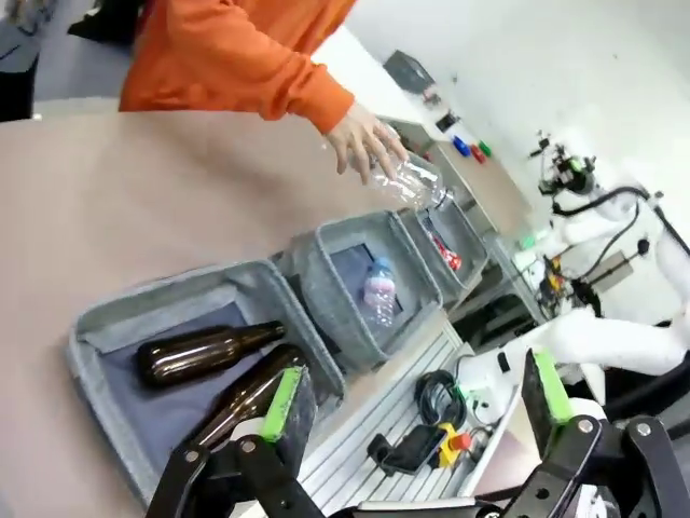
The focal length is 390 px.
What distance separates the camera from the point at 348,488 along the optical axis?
617mm

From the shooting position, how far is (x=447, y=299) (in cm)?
85.4

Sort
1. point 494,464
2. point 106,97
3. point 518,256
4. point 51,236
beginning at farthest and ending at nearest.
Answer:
point 518,256 → point 106,97 → point 494,464 → point 51,236

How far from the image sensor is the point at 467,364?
990 millimetres

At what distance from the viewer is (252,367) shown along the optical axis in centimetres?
46.5

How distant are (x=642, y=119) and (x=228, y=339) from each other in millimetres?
3643

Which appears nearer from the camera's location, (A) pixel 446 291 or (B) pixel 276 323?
(B) pixel 276 323

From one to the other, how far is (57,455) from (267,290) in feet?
1.083

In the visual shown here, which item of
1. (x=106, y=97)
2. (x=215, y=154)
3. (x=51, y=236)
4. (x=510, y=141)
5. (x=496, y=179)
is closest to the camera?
(x=51, y=236)

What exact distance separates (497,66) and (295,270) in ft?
10.576

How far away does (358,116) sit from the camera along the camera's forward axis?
57.6 centimetres

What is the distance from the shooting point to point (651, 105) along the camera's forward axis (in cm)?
241.6

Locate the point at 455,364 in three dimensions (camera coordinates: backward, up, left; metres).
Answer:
(-1.042, -0.278, -0.310)

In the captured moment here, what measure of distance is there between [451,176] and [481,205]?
0.678 feet

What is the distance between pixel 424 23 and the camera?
2728 millimetres

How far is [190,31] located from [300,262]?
1.270ft

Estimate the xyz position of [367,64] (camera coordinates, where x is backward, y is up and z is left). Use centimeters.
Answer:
(-147.6, 83.1, -9.3)

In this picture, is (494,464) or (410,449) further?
(494,464)

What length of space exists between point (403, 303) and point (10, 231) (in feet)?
2.214

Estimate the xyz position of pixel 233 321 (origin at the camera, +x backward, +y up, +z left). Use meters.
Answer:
(-0.497, -0.074, 0.146)

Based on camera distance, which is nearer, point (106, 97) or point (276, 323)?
point (276, 323)

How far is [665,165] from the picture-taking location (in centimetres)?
244.4

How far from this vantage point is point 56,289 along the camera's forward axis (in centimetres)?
36.1
